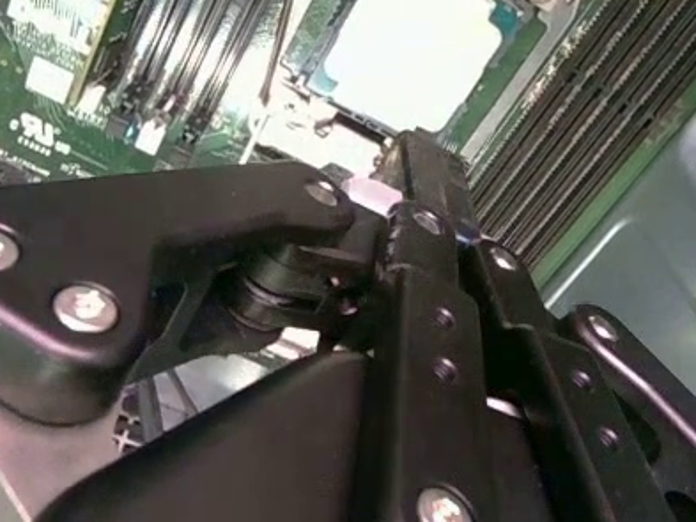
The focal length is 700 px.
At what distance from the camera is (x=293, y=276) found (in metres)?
0.109

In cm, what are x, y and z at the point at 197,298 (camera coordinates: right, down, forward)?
(-2.1, 0.5, 10.1)

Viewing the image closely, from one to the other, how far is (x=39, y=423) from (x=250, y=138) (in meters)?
0.176

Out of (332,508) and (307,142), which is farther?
(307,142)

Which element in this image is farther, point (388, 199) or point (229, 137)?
point (229, 137)

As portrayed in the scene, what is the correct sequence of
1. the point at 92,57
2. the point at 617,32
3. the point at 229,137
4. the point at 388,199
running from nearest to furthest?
the point at 388,199, the point at 92,57, the point at 617,32, the point at 229,137

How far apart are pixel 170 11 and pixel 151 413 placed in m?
0.131

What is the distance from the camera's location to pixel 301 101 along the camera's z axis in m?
0.221

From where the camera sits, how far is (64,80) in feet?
0.744

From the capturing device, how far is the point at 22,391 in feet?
0.220

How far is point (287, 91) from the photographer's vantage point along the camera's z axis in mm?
220

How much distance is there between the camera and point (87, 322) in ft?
0.225

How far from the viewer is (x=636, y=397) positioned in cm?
10.8

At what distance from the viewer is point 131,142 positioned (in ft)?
0.782

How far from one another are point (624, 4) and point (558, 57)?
0.080 feet

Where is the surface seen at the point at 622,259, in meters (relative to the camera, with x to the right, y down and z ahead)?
(0.091, -0.001, 0.230)

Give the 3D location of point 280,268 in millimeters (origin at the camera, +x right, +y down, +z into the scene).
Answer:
(-10, 1, 107)

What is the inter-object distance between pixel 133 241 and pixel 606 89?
0.181 meters

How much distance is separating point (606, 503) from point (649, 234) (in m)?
0.167

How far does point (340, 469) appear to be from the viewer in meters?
0.073

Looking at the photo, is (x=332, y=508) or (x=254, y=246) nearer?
(x=332, y=508)

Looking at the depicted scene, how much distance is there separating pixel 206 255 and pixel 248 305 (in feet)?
0.055

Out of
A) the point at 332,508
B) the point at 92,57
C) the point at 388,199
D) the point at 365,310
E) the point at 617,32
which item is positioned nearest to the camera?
the point at 332,508
